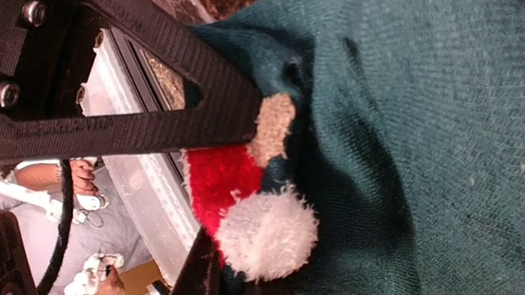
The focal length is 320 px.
What side-to-side motion aligns the claw with the teal sock at [406, 98]?
A) 27mm right
B) 27mm left
Answer: A)
